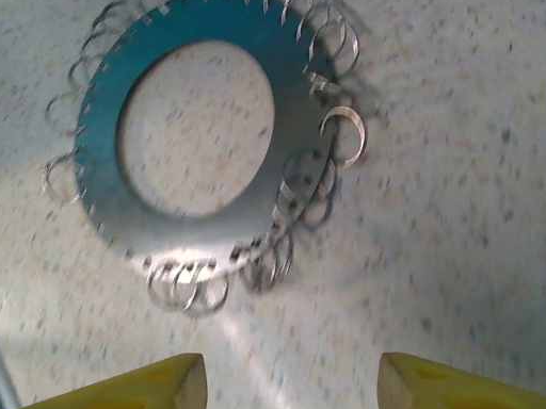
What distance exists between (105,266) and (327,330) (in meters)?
0.12

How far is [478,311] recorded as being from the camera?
0.14m

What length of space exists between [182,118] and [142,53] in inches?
1.86

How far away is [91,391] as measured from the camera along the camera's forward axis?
0.239ft

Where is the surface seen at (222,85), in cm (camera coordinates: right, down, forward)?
(-2.4, -5.6, 20.0)

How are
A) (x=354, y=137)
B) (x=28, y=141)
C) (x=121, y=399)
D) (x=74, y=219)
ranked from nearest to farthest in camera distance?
(x=121, y=399) < (x=354, y=137) < (x=74, y=219) < (x=28, y=141)

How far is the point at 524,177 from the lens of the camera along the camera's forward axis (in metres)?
0.14

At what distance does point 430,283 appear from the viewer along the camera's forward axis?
15.0 centimetres

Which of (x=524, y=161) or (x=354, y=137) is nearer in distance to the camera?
(x=524, y=161)

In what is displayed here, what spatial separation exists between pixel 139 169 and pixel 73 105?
0.207 ft

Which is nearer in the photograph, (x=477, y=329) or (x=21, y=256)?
(x=477, y=329)

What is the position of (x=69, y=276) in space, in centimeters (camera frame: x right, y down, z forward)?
(-10.4, 3.7, 21.5)

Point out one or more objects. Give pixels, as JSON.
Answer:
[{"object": "keyring", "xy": [294, 141]}]

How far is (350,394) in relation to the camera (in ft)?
0.51

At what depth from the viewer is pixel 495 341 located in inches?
5.47

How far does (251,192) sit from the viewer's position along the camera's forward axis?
0.18 metres

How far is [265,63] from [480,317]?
138mm

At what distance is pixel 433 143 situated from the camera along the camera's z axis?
6.24 inches
